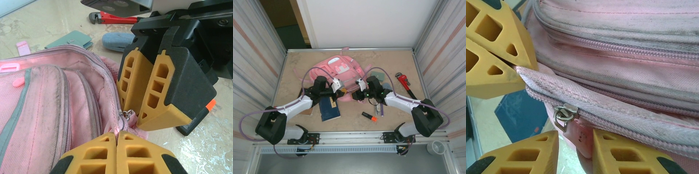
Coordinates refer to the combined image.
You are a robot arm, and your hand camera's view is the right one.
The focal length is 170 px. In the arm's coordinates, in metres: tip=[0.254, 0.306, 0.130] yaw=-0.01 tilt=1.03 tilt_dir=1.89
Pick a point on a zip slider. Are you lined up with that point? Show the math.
Zip slider: pixel (564, 115)
Going straight down, the gripper lands at: (575, 138)
Gap right in the image ≈ 0.003 m
Gap up in the image ≈ 0.008 m
Image right, in the arm's axes = (cos(yaw), sin(yaw)) = (cos(-0.01), sin(-0.01)) = (1.000, -0.010)
Image up, in the arm's axes = (-sin(yaw), cos(yaw)) = (0.010, 1.000)
Move = gap right × image right + gap up × image up = 0.003 × (1.000, -0.010) + 0.008 × (0.010, 1.000) = (0.003, 0.008) m
Target = tip + move = (0.254, 0.306) + (0.003, 0.008) = (0.257, 0.314) m
Distance to move = √(0.003² + 0.008²) = 0.009 m
Lined up (within 0.02 m)? 0.009 < 0.02, so yes
